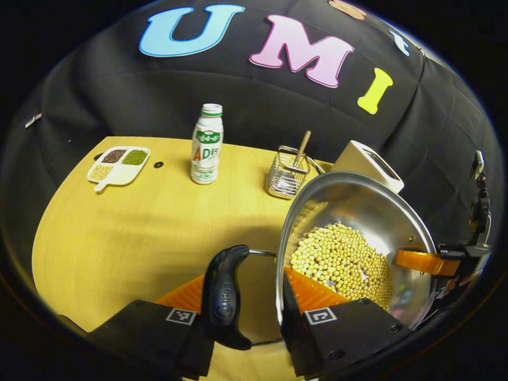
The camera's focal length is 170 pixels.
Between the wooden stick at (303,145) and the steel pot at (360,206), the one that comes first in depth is the steel pot.
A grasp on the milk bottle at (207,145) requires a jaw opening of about 59 millimeters.
